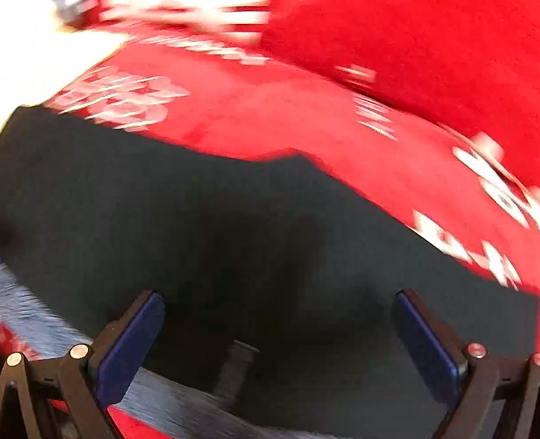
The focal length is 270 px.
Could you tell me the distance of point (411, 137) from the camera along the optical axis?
337 millimetres

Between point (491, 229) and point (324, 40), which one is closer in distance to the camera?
point (491, 229)

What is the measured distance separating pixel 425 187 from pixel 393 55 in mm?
210

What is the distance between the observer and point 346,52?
34.5 centimetres

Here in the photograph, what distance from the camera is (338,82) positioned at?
393 mm

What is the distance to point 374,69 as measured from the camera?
1.136 ft

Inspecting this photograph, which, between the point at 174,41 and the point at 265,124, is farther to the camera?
the point at 174,41

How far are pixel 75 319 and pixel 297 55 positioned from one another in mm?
445

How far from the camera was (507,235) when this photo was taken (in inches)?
10.47

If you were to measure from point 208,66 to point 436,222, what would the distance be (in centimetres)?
35.6

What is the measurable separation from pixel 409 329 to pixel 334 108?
30.7 cm

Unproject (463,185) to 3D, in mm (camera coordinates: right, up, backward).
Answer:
(265, 46, -302)

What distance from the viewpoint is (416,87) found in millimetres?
336

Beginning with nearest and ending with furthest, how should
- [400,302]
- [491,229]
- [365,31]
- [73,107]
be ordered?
[400,302] → [73,107] → [491,229] → [365,31]

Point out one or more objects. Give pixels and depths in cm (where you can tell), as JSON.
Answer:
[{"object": "pants", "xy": [204, 231]}, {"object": "red sofa cover", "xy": [416, 45], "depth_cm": 28.8}]

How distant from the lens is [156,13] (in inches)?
15.00

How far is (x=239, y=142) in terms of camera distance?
0.258 metres

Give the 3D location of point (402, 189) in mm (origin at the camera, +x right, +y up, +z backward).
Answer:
(136, 30, -254)
